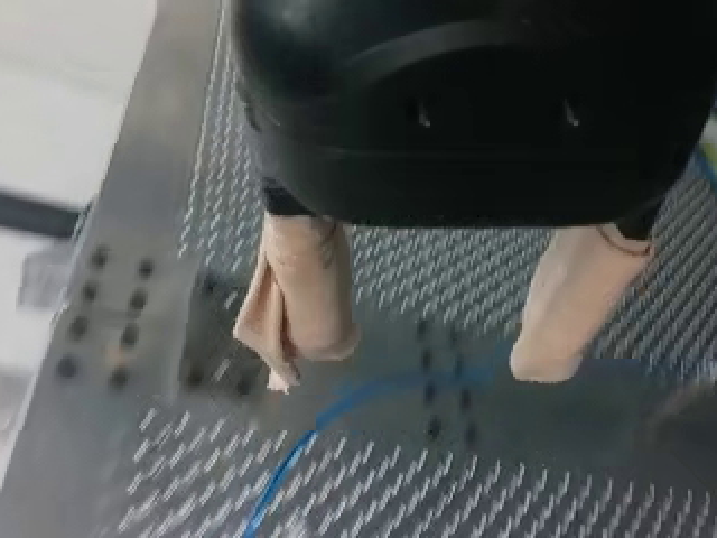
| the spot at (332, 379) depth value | 0.48 metres |
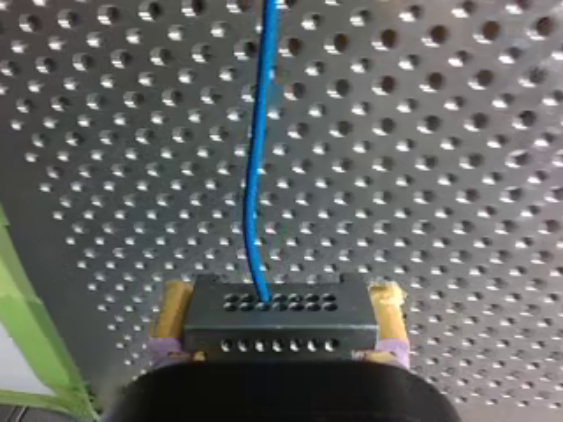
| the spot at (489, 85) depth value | 0.23 metres |
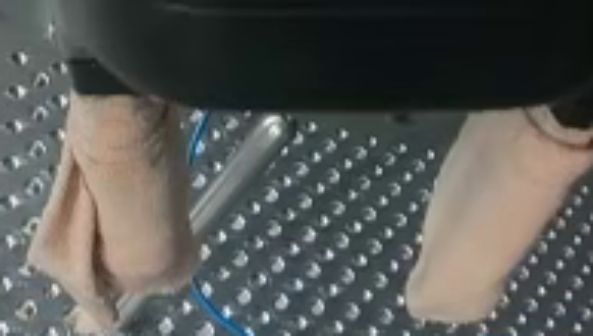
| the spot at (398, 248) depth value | 0.50 metres |
